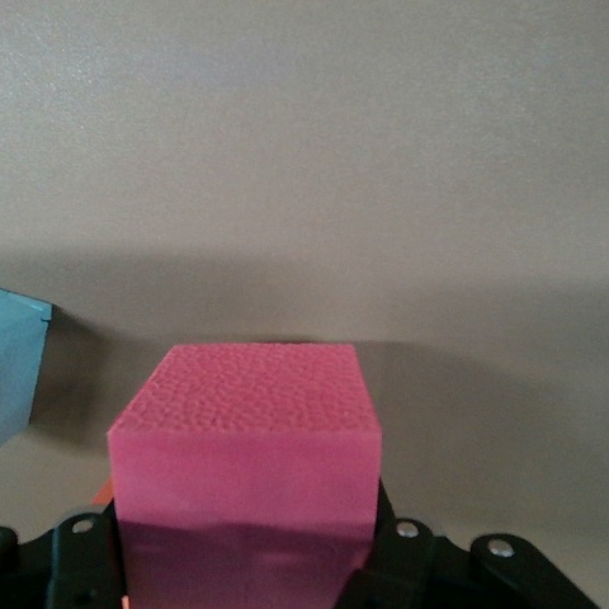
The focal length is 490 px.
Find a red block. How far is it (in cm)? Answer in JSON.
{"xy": [248, 444], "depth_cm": 11.1}
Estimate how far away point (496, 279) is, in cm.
19.1
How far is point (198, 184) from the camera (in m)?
0.190
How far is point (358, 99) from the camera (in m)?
0.179
